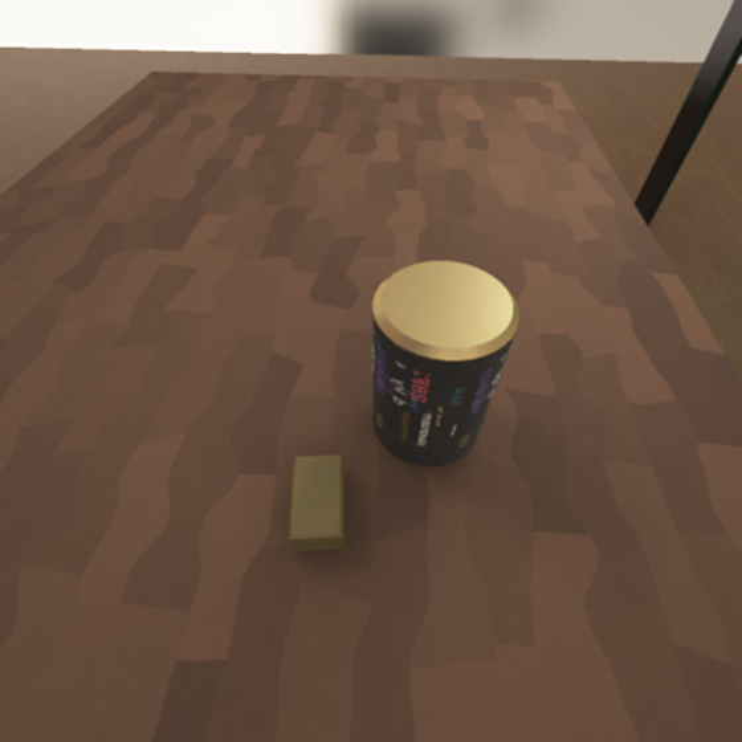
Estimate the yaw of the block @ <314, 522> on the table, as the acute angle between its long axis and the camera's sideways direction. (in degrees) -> about 87 degrees
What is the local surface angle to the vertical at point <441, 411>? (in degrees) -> about 0 degrees
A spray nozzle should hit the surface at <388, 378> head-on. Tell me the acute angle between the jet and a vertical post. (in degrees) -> about 90 degrees
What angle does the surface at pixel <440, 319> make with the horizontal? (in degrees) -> about 0 degrees
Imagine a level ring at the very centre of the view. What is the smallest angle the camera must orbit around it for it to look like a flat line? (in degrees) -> about 50 degrees
